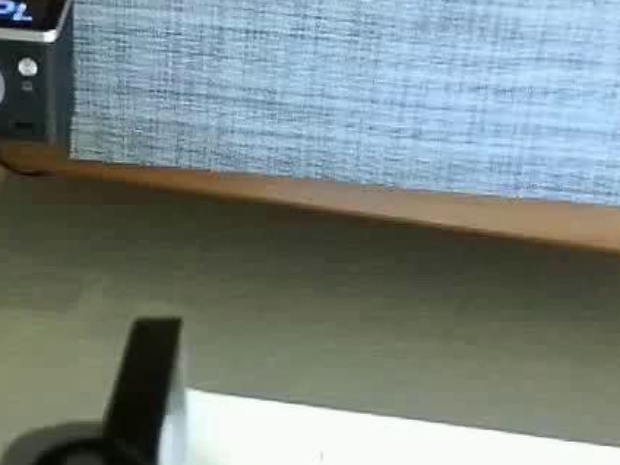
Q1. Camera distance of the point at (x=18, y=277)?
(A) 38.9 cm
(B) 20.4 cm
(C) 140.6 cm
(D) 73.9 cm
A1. (D)

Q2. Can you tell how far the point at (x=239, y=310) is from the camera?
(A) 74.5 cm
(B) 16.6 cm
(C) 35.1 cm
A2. (A)

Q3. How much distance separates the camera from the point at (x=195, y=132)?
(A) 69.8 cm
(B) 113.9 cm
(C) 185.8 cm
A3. (A)

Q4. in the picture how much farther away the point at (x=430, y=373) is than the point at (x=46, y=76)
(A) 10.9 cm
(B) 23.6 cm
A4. (A)

